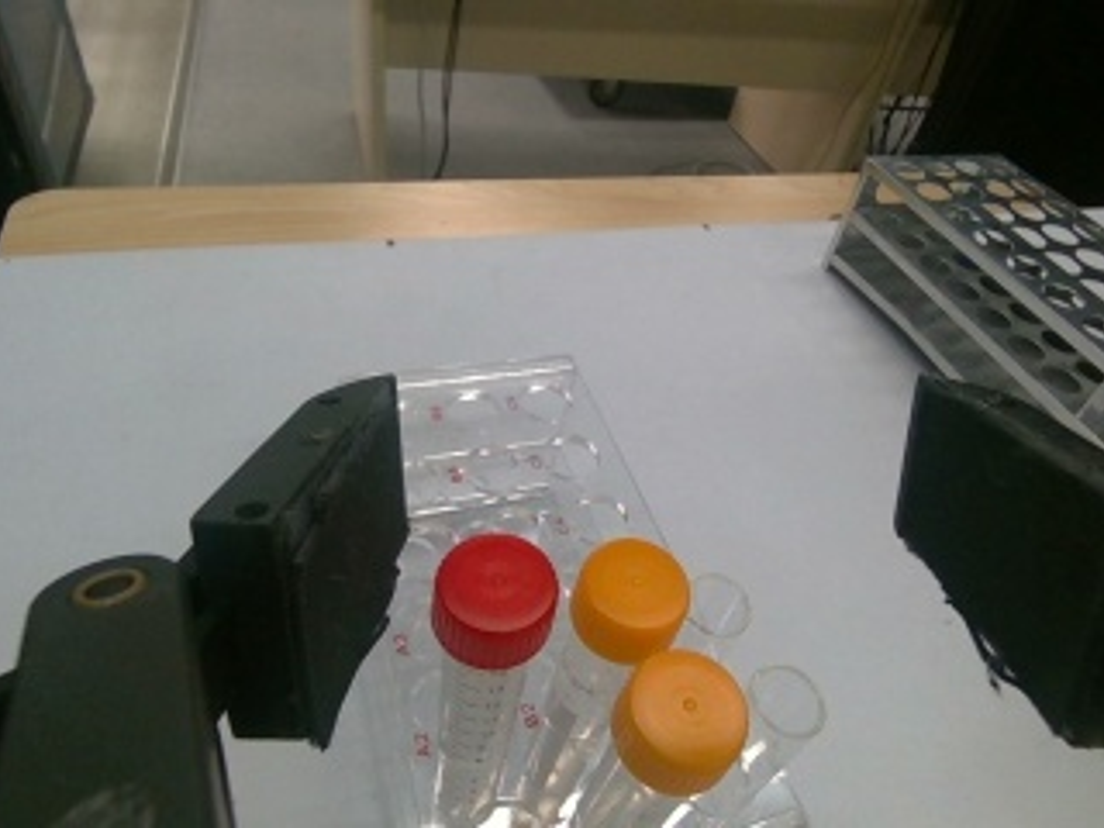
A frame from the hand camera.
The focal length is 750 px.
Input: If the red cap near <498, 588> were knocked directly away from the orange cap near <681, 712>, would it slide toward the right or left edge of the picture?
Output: left
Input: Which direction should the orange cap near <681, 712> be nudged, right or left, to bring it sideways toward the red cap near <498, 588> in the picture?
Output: left
